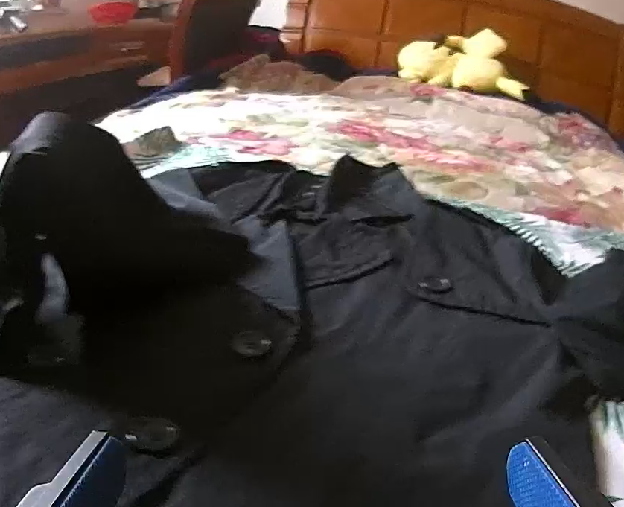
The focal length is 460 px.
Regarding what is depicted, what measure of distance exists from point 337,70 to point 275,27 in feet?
1.691

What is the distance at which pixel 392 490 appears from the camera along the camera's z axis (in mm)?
183

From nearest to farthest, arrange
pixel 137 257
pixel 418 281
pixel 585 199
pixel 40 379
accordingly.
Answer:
1. pixel 40 379
2. pixel 137 257
3. pixel 418 281
4. pixel 585 199

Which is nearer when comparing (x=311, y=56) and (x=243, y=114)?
(x=243, y=114)

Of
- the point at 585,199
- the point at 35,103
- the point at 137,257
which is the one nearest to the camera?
the point at 137,257

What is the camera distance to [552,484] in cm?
8.3

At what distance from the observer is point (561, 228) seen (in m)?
0.537

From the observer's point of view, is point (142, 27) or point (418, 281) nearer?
point (418, 281)

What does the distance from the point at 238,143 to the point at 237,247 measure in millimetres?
425

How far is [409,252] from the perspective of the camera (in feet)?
1.317

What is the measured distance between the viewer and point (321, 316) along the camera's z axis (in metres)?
0.315

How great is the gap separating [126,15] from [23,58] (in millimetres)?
704

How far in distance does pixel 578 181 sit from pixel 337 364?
756 millimetres

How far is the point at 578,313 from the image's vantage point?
0.935ft

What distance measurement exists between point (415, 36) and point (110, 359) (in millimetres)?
1758

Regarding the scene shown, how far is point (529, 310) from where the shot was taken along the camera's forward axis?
12.20 inches

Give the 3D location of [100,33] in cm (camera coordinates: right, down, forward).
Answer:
(-77.6, -83.6, 143.1)

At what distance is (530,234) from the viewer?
0.506 metres

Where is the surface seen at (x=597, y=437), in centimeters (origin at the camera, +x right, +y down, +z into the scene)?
(17.5, 10.7, 22.3)

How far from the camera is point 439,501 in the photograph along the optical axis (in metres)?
0.178

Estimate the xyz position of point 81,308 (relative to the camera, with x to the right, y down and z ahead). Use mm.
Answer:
(-154, 34, 278)

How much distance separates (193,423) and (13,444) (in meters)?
0.092

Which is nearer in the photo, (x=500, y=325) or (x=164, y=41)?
(x=500, y=325)
